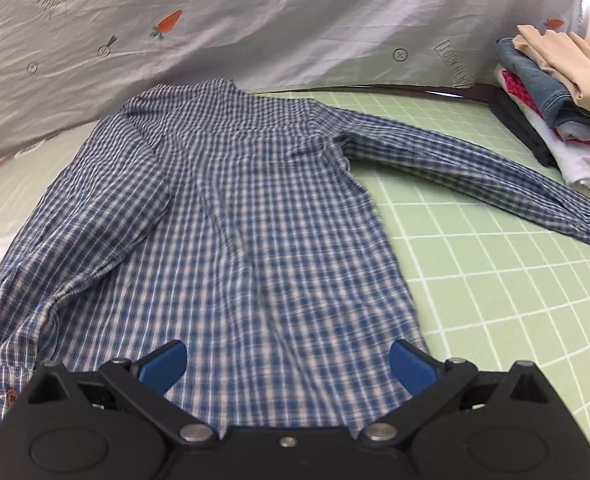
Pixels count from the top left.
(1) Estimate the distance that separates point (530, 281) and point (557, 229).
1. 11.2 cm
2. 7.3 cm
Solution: 1.
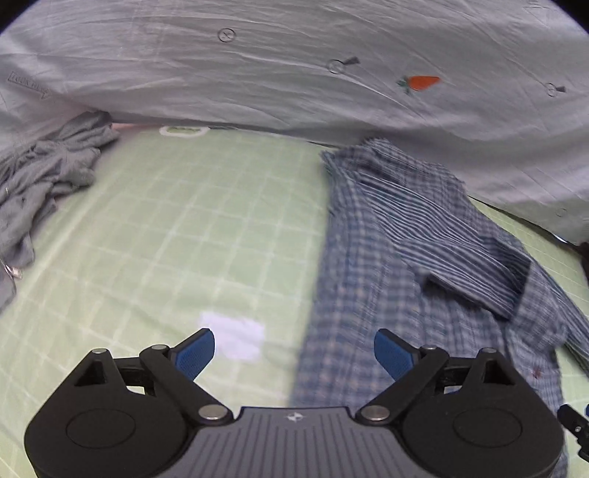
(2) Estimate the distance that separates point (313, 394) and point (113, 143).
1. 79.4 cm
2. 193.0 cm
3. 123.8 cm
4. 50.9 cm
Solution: 4.
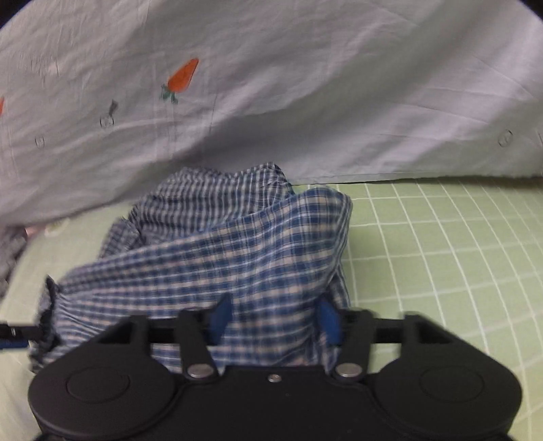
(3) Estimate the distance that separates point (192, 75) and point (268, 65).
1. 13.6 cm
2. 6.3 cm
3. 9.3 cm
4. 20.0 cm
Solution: 3.
